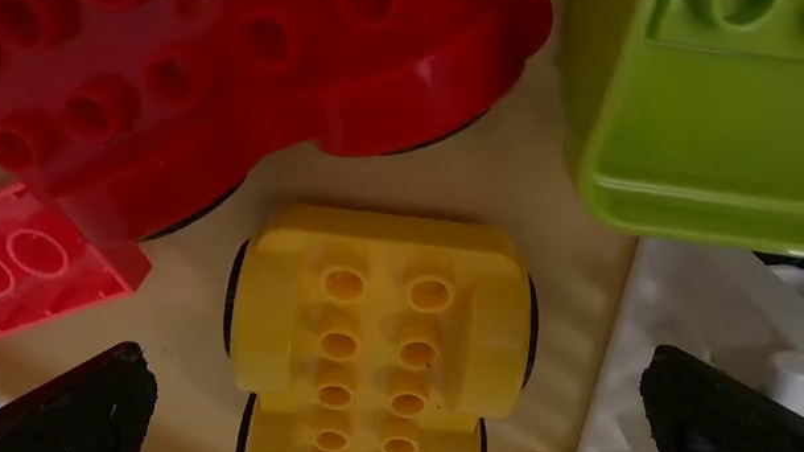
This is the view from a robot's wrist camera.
<question>To move the view from the yellow block located at column 383, row 327 over to the red block located at column 31, row 271, should the frame pan right or left?</question>
<answer>Left</answer>
<question>Suppose this picture is shown in an ordinary, unmirrored preview. Does the red block located at column 31, row 271 appear on the right or left side of the yellow block located at column 383, row 327?</question>
<answer>Left</answer>
<question>Suppose the arm on whichever side of the frame is closer handles the green box located at column 681, row 56. Is that the left-side arm?</question>
<answer>No</answer>
